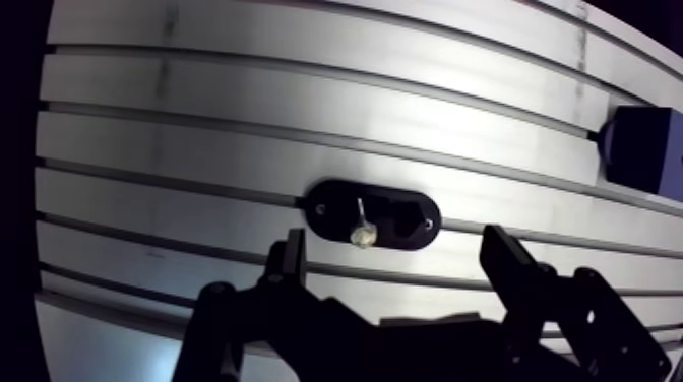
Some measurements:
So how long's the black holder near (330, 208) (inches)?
Approximately 4.5 inches.
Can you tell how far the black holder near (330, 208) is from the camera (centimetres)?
I'd say 28.2 centimetres.
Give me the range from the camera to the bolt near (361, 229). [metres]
Somewhere near 0.247 metres.
